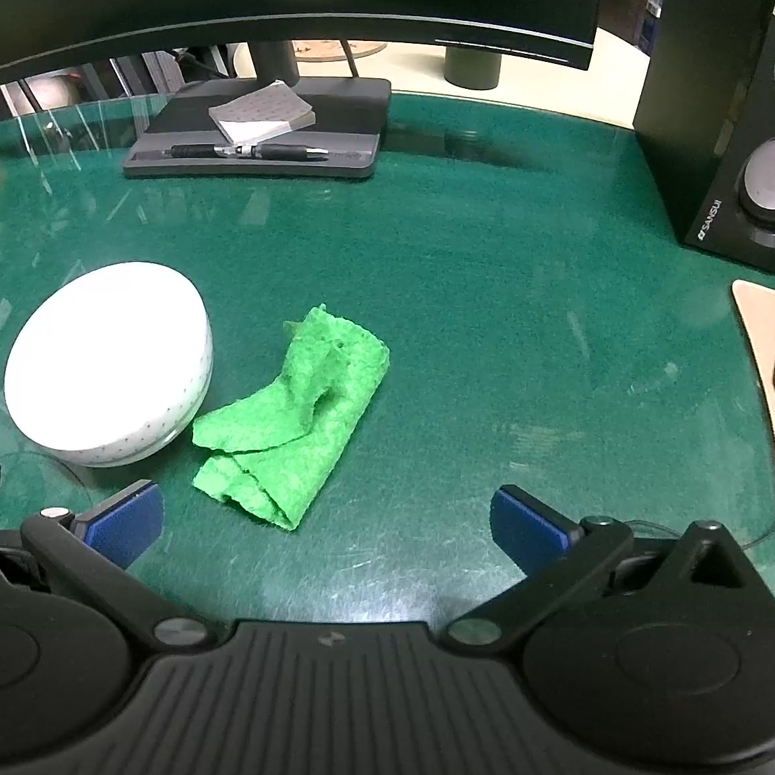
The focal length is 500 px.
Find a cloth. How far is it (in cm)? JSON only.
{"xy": [278, 441], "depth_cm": 23.7}
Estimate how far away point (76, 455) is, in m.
0.199
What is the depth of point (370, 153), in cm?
36.6
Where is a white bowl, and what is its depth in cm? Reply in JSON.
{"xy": [110, 365], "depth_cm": 21.8}
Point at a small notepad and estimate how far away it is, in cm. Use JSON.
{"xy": [274, 110], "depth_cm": 39.8}
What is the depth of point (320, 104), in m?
0.412
